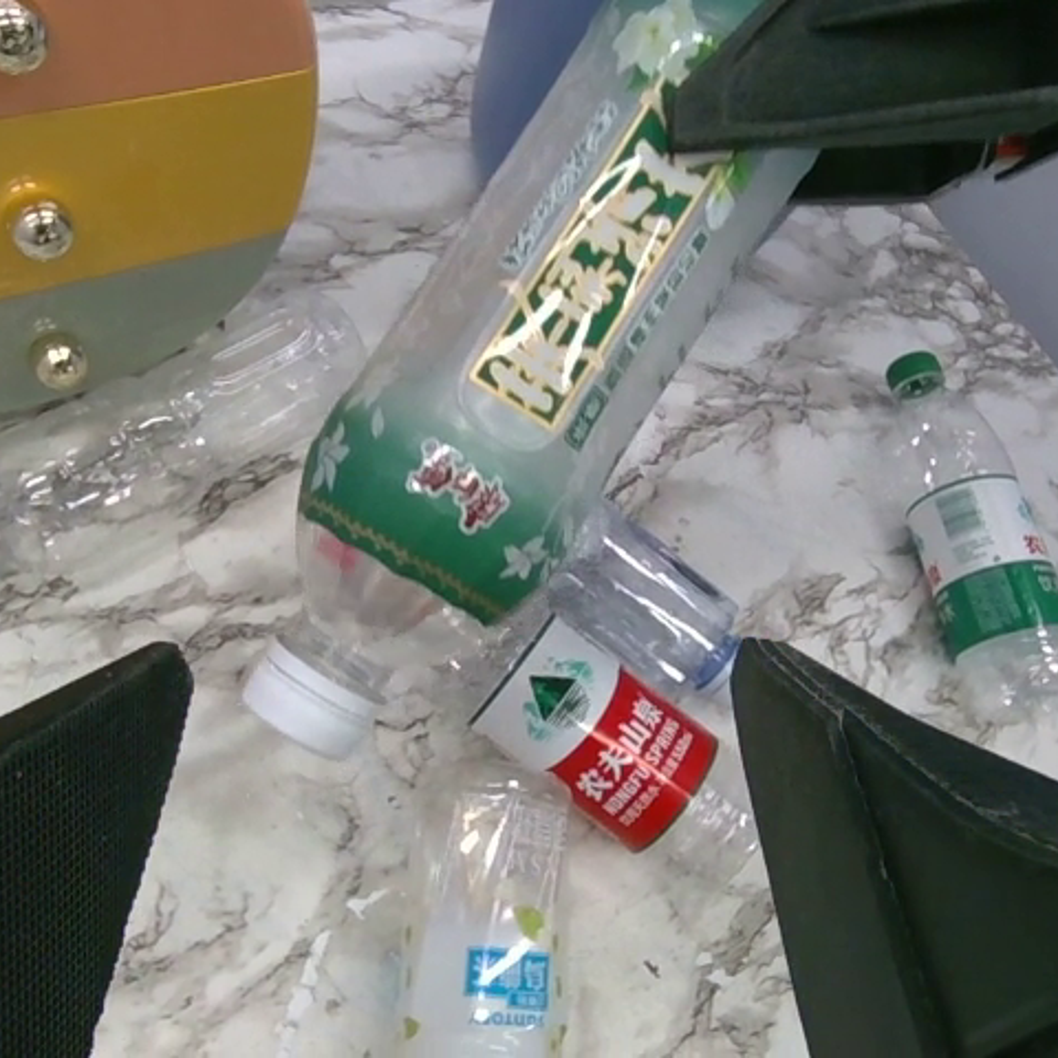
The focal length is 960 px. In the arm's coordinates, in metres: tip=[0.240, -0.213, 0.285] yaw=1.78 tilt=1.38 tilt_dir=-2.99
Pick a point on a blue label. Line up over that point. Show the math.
Blue label: at (505, 970)
Where the gripper would land: (288, 906)
Gap right in the image ≈ 0.073 m
Gap up in the image ≈ -0.028 m
Image right, in the arm's axes = (cos(yaw), sin(yaw)) = (cos(1.78), sin(1.78)) = (-0.208, 0.978)
Image up, in the arm's axes = (-sin(yaw), cos(yaw)) = (-0.978, -0.208)
Move = gap right * image right + gap up * image up = 0.073 * (-0.208, 0.978) + (-0.028) * (-0.978, -0.208) = (0.012, 0.077) m
Target = tip + move = (0.240, -0.213) + (0.012, 0.077) = (0.252, -0.136) m
Length of the move = sqrt(0.012^2 + 0.077^2) = 0.078 m
Lined up before the move (within 0.02 m)? 0.078 >= 0.02, so no
